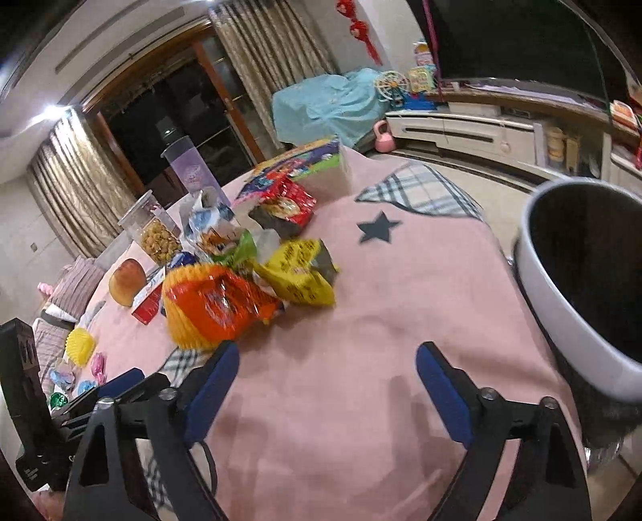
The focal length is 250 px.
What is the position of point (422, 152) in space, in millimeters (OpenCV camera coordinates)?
(677, -872, 1493)

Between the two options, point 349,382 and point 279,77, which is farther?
point 279,77

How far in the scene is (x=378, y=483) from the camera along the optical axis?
89mm

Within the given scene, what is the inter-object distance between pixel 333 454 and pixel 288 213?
0.787 feet

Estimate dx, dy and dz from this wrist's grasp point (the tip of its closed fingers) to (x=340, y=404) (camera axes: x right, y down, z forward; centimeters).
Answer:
(0.7, 3.9, 0.2)

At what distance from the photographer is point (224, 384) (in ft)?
0.299

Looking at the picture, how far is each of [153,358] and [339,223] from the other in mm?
277

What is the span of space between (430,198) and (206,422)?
0.259 metres

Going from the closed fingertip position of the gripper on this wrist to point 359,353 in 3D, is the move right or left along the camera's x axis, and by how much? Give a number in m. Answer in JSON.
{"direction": "right", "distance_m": 0.020}

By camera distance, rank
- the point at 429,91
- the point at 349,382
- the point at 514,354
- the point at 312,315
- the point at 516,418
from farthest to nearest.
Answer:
the point at 429,91 → the point at 312,315 → the point at 349,382 → the point at 514,354 → the point at 516,418

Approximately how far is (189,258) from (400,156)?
1.693 metres

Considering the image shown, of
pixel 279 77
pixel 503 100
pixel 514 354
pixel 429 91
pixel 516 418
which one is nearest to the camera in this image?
pixel 516 418

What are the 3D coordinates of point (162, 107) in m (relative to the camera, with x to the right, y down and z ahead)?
(-2.164, -2.226, 2.149)

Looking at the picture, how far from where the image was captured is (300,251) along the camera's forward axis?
7.26 inches

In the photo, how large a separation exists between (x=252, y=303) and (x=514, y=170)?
4.517ft

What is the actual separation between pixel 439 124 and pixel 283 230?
1.431 metres

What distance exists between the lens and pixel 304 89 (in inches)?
69.29

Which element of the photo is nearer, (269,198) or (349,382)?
(349,382)

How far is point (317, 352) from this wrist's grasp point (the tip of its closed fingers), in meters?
0.040

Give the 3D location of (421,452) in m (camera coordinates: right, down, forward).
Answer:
(0.047, 0.088, 0.093)

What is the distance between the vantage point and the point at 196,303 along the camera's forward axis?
0.514 feet

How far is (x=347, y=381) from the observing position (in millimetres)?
141

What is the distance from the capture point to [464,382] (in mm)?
73

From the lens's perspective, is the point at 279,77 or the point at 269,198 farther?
the point at 279,77

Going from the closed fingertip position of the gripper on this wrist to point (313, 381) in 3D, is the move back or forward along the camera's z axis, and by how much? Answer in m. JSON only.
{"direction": "forward", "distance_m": 0.020}

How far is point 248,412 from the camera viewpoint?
5.77 inches

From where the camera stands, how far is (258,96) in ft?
6.244
